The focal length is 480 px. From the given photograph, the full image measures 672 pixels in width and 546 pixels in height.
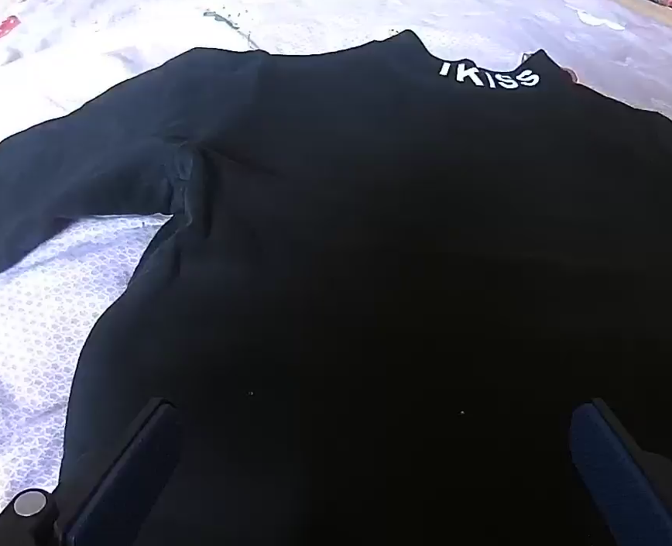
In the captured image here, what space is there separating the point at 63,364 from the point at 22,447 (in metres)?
0.041

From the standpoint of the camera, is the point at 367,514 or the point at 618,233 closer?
the point at 367,514

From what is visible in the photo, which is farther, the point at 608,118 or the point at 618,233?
the point at 608,118

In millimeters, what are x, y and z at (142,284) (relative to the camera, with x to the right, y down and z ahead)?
(-81, 5, 188)

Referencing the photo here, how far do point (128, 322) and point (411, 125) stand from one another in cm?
21.2

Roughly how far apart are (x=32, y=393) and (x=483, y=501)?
0.186 metres

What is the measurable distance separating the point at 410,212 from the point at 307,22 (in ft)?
0.890

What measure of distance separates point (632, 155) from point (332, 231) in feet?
0.799

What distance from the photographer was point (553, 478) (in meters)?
0.156

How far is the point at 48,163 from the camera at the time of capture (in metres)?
0.254

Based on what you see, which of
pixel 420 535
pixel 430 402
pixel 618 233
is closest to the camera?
pixel 420 535

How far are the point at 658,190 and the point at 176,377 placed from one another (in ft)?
1.043

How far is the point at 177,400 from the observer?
0.160 metres

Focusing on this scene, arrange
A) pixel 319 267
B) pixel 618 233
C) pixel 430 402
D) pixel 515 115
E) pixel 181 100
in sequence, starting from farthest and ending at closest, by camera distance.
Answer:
pixel 515 115 > pixel 181 100 > pixel 618 233 > pixel 319 267 > pixel 430 402

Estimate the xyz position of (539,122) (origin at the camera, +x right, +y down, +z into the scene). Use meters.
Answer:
(0.149, -0.112, 0.318)

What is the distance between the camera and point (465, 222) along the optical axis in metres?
0.243

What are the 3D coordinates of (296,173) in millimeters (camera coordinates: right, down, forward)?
(-21, -54, 254)

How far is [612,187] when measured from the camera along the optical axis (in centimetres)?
27.1

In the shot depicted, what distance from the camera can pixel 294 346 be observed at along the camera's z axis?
0.183 meters

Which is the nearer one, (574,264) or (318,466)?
(318,466)

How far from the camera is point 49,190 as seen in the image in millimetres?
236

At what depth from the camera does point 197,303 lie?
18.7cm

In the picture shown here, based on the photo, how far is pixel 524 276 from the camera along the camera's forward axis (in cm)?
22.2
